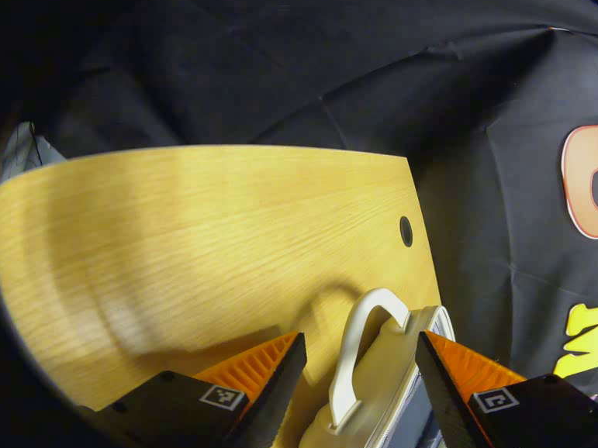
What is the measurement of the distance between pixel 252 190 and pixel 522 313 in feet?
1.947

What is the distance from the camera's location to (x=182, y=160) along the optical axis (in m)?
0.123

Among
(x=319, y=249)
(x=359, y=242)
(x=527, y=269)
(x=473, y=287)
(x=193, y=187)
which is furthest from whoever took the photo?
(x=473, y=287)

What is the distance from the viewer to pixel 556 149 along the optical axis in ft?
0.774

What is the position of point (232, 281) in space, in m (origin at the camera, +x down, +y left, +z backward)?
(0.036, 0.039, -0.134)

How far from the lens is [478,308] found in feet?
1.325

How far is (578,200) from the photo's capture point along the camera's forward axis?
0.748 ft

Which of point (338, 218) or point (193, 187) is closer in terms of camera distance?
point (193, 187)

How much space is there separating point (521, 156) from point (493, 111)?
10.9 cm

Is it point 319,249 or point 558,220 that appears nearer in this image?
point 319,249

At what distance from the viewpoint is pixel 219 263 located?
0.131 metres

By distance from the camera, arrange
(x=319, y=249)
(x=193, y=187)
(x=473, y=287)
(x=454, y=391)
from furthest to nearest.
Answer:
(x=473, y=287) > (x=319, y=249) > (x=193, y=187) > (x=454, y=391)

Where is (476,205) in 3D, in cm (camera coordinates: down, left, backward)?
(-4.3, -32.2, -36.5)

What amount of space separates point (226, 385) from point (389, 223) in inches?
11.27

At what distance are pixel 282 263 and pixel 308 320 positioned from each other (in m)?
0.052

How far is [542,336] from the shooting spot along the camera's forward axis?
0.995 ft

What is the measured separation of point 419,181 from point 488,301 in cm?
33.6

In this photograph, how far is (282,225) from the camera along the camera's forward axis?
17.2 cm

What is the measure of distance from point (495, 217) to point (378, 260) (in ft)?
0.940

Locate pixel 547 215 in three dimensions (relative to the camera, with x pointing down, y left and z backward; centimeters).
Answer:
(-2.6, -44.7, -27.7)

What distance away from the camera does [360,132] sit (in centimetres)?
47.4

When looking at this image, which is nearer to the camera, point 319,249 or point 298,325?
point 298,325

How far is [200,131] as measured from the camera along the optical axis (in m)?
0.516
